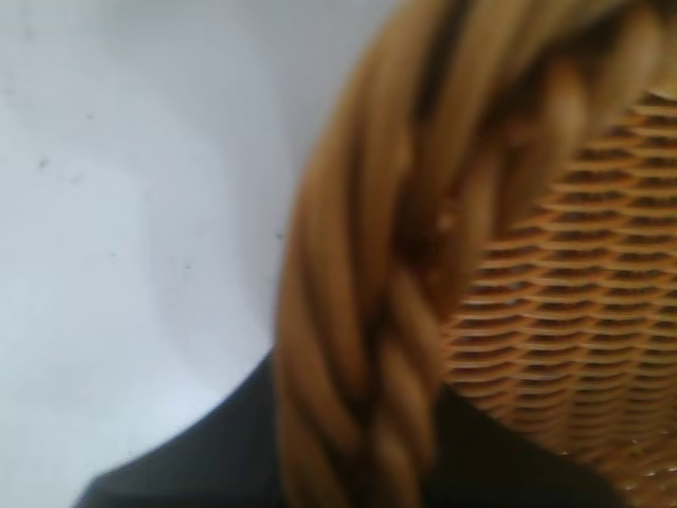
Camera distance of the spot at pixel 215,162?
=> 12.8 cm.
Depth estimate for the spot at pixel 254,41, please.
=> 12.0 cm.
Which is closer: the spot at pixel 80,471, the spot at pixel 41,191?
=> The spot at pixel 41,191.
